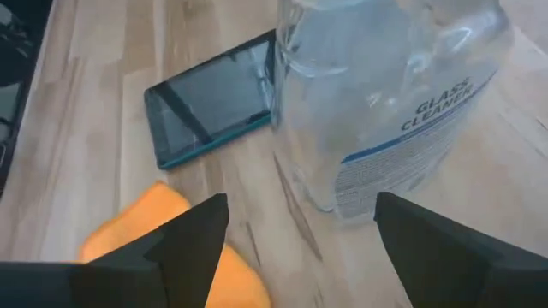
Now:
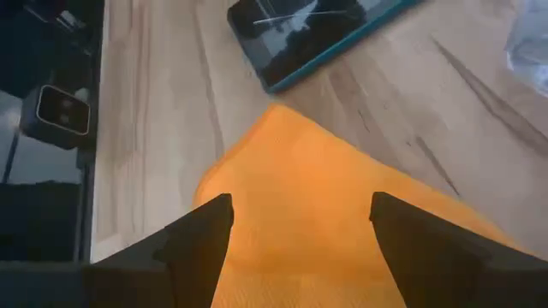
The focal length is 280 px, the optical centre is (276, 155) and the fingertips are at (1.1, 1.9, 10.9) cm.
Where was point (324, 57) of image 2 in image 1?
[204, 150]
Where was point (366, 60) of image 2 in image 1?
[231, 158]
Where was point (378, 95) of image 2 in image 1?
[232, 187]
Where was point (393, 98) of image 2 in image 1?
[240, 191]
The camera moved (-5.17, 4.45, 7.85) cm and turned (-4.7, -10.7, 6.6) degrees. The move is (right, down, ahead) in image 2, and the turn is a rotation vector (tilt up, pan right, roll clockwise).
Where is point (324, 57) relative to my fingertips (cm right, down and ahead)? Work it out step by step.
In image 1: (204, 150)
Lens distortion: small
With the camera's turn undone = (204, 150) rotated by (4.7, 10.7, -6.6) degrees = (256, 133)
Parallax in y = 133 − 57 = 76 px
Pixels from centre = 133 − 155 = -22 px
Depth = (focal length × move down − pixels from centre × move ahead) / parallax = (280 × 4.45 − (-22) × 7.85) / 76 = (1246 − (-172.7)) / 76 = 1418.7 / 76 = 18.7 cm
Right of the camera = (x − centre x) × depth / focal length = (324 − 276) × 18.7 / 280 = 3.2 cm
Down from the camera = (y − centre y) × depth / focal length = (57 − 155) × 18.7 / 280 = -6.5 cm
From the fingertips = (right, down, depth) − fingertips = (3.2, -6.5, 18.7) − (1.1, 1.9, 10.9) = (2.1, -8.4, 7.8) cm
If I closed now, would that point be between the fingertips? no
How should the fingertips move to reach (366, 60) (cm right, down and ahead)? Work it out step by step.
In image 1: (231, 158)
Lens distortion: small
With the camera's turn undone = (231, 158) rotated by (4.7, 10.7, -6.6) degrees = (283, 137)
Parallax in x = 283 − 366 = -83 px
Pixels from centre = 283 − 276 = 7 px
Depth = (focal length × move right − pixels from centre × move ahead) / parallax = (280 × (-5.17) − 7 × 7.85) / (-83) = (-1447.6 − 54.95) / (-83) = -1502.55 / (-83) = 18.1 cm
Right of the camera = (x − centre x) × depth / focal length = (366 − 276) × 18.1 / 280 = 5.8 cm
Down from the camera = (y − centre y) × depth / focal length = (60 − 155) × 18.1 / 280 = -6.1 cm
From the fingertips = (right, down, depth) − fingertips = (5.8, -6.1, 18.1) − (1.1, 1.9, 10.9) = (4.7, -8.0, 7.2) cm
If I closed now, would that point be between the fingertips? no
